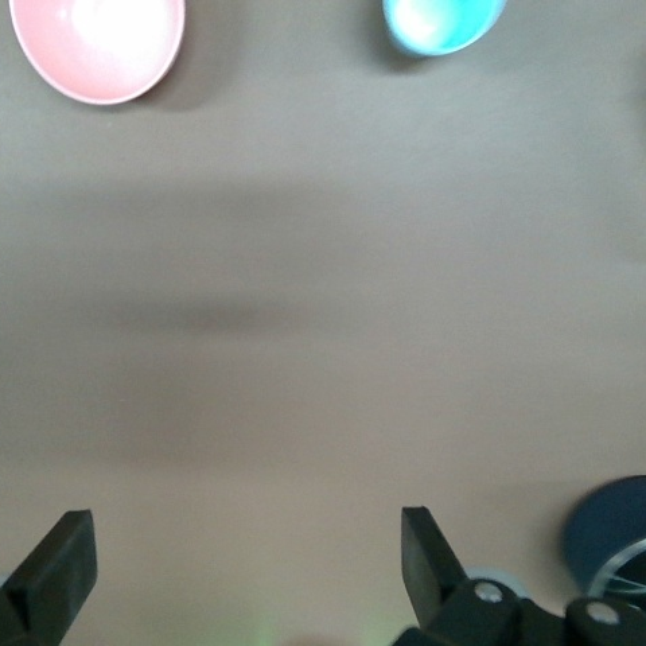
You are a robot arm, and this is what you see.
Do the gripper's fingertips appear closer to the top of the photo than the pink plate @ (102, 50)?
No.
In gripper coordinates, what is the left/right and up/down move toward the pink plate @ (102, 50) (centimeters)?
Go 14.2 cm left and 26.1 cm up.
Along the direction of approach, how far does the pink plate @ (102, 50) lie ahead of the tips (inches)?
Approx. 12.3 in.
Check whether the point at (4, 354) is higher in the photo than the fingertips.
Yes.
